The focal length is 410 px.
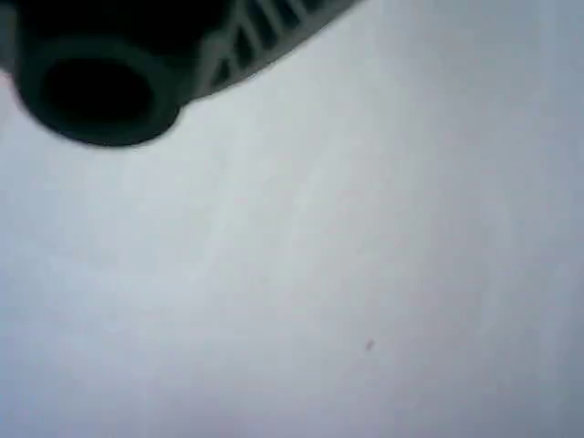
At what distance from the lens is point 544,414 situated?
25.6cm

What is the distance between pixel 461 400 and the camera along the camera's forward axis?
0.254 metres

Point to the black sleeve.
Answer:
(91, 90)
